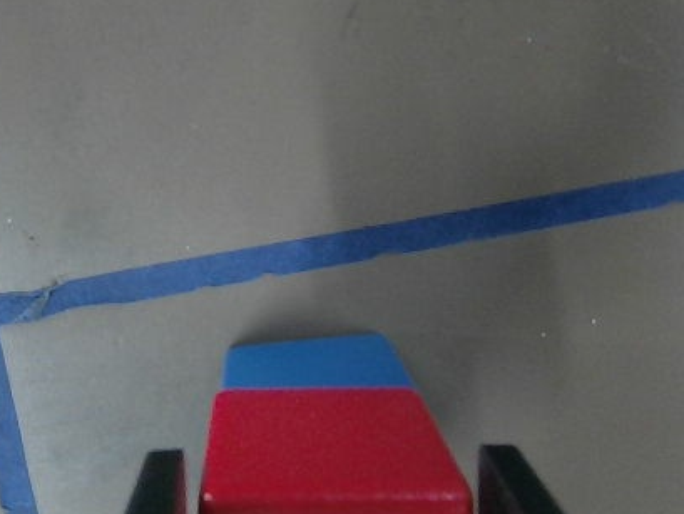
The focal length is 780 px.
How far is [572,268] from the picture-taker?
24.0 centimetres

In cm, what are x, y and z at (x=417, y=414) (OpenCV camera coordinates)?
(1.6, 3.5, 17.7)

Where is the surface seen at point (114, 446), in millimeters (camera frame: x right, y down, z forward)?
(-69, 58, 236)

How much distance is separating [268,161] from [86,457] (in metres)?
0.106

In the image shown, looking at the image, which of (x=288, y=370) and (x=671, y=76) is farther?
(x=671, y=76)

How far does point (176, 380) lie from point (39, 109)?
0.089m

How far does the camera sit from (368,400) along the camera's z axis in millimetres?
185

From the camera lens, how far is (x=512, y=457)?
15.1cm

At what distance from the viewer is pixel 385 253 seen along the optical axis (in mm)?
233

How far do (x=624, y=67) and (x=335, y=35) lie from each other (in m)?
0.084

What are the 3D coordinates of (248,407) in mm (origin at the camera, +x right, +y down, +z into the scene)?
(-22, 34, 180)

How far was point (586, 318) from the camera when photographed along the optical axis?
244 millimetres

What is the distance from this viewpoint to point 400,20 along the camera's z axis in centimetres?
21.9

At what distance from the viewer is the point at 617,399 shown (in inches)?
9.86

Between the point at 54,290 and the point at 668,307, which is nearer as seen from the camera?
the point at 54,290

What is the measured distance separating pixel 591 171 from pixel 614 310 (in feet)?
0.142

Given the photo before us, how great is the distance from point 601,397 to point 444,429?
0.049m

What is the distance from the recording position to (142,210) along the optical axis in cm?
22.2

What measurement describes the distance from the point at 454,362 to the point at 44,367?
0.405 feet

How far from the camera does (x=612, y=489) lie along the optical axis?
257mm
